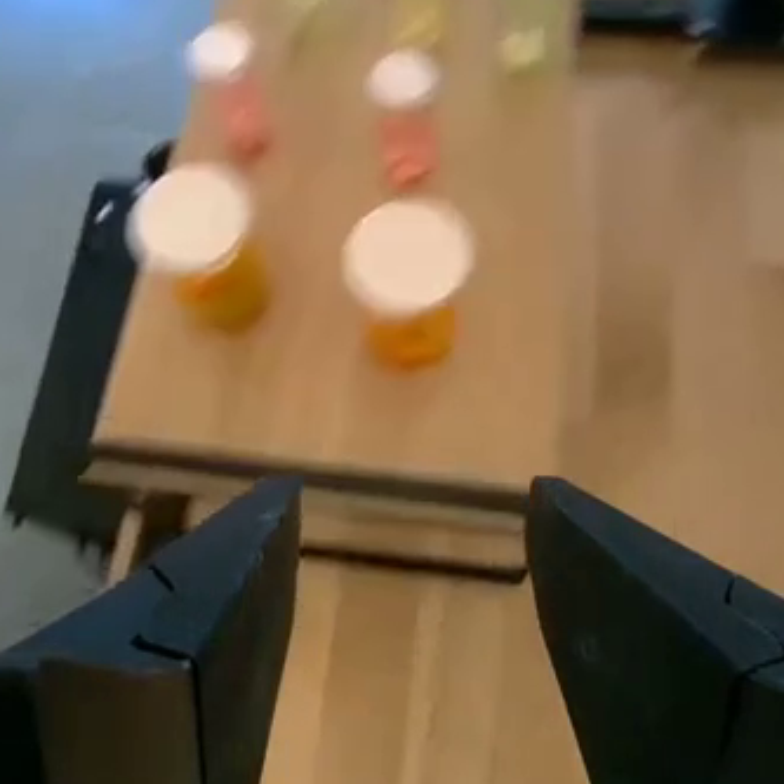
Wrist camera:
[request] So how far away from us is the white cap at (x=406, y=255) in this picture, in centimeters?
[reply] 29.2 centimeters.
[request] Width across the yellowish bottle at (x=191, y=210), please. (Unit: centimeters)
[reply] 4.5 centimeters.
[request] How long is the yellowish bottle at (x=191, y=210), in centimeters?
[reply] 6.9 centimeters.
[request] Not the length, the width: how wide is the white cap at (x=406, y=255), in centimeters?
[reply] 4.8 centimeters.
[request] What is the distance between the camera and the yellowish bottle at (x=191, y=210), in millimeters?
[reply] 309 millimeters.
